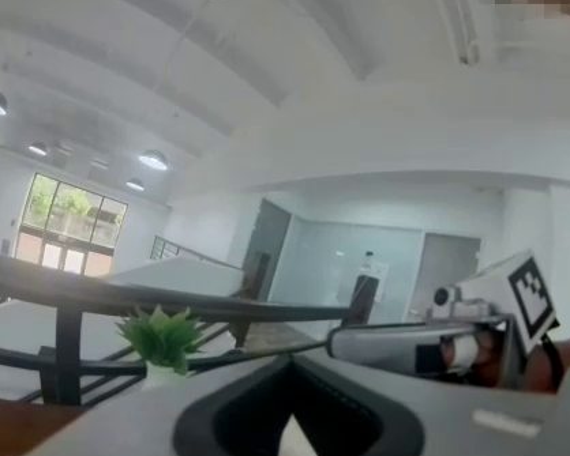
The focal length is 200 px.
Along the viewing direction, how far away is point (258, 345)? Round it.
9 ft.
Tell me which of point (345, 106) and point (149, 365) sits nearer to the lens.
Point (149, 365).
What depth does the camera see point (287, 87) at? Round it.
10 ft.
